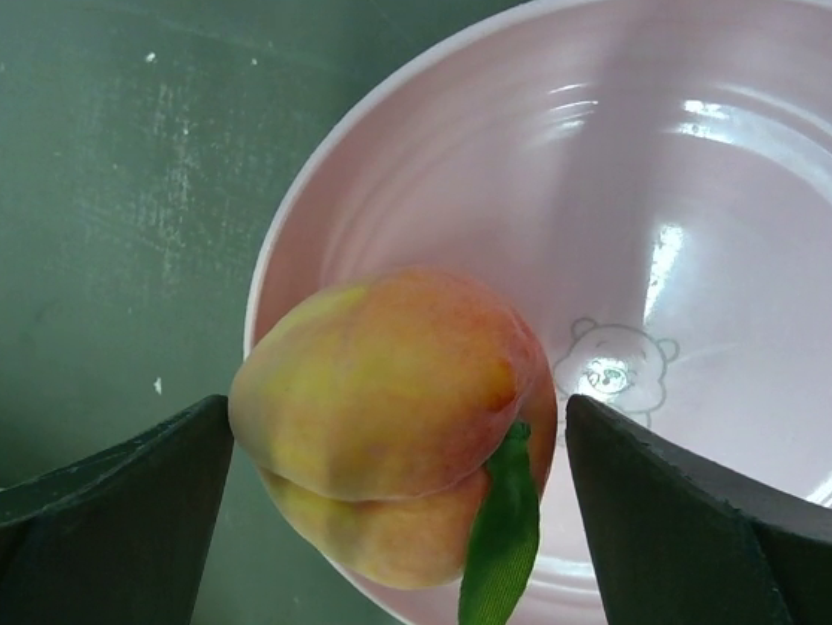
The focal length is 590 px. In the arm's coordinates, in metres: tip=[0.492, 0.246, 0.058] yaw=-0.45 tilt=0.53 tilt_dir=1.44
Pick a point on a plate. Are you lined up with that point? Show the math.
Plate: at (726, 175)
Going straight down, the gripper lands at: (398, 407)
Error right in the picture ≈ 0.074 m
Error up in the picture ≈ 0.058 m
Picture right, in the arm's axes = (cos(yaw), sin(yaw)) = (cos(-0.45), sin(-0.45)) = (0.900, -0.435)
Picture up, in the arm's axes = (-sin(yaw), cos(yaw)) = (0.435, 0.900)
Move = error right × picture right + error up × picture up = 0.074 × (0.900, -0.435) + 0.058 × (0.435, 0.900) = (0.092, 0.020) m
Goal = tip + move = (0.492, 0.246) + (0.092, 0.020) = (0.584, 0.266) m
Distance to move = √(0.092² + 0.020²) = 0.094 m
Lined up (within 0.02 m)? 0.094 ≥ 0.02, so no
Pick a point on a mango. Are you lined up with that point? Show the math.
Mango: at (376, 391)
Going straight down, the gripper lands at: (398, 407)
Error right in the picture ≈ 0.001 m
Error up in the picture ≈ 0.021 m
Picture right, in the arm's axes = (cos(yaw), sin(yaw)) = (cos(-0.45), sin(-0.45)) = (0.900, -0.435)
Picture up, in the arm's axes = (-sin(yaw), cos(yaw)) = (0.435, 0.900)
Move = error right × picture right + error up × picture up = 0.001 × (0.900, -0.435) + 0.021 × (0.435, 0.900) = (0.010, 0.018) m
Goal = tip + move = (0.492, 0.246) + (0.010, 0.018) = (0.502, 0.264) m
Distance to move = √(0.010² + 0.018²) = 0.021 m
Lined up (within 0.02 m)? 0.021 ≥ 0.02, so no
